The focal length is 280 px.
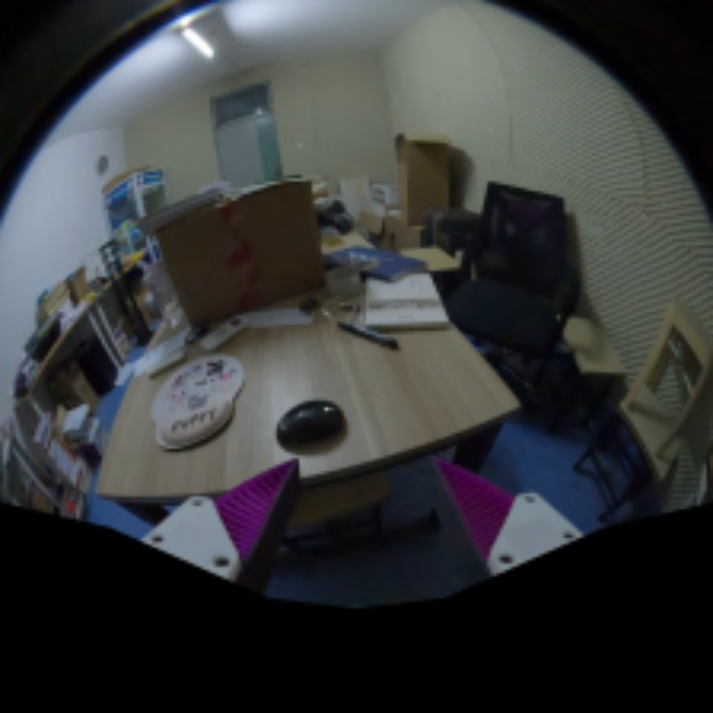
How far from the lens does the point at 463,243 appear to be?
5.936 feet

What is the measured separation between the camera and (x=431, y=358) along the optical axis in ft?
1.637

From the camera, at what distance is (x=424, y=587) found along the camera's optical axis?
0.677 meters

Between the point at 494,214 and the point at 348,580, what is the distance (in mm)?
1794

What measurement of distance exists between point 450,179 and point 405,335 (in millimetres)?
2316

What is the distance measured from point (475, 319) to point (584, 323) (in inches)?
24.56

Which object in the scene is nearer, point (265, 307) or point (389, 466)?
point (389, 466)

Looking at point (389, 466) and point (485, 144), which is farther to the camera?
point (485, 144)

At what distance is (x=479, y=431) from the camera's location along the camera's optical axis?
0.383m

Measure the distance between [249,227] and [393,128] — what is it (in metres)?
3.697

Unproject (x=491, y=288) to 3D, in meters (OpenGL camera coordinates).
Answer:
(0.694, 0.349, -1.288)

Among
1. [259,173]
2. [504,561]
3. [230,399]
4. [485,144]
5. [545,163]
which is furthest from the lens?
[259,173]

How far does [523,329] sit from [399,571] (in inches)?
41.28

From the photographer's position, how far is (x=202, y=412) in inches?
16.61

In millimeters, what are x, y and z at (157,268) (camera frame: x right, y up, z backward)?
(-598, 260, -643)

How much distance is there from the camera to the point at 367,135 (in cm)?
297.1

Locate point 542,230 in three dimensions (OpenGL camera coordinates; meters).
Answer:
(0.968, 0.651, -1.095)

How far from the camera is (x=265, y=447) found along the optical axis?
0.384m

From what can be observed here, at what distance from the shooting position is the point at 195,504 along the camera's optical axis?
3.47 inches

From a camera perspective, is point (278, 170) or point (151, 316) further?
point (278, 170)

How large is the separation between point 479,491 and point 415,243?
2.374 m

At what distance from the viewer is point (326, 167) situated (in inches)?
125.20

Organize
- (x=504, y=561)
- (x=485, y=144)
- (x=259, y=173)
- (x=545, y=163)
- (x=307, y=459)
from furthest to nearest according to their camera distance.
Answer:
(x=259, y=173) → (x=485, y=144) → (x=545, y=163) → (x=307, y=459) → (x=504, y=561)
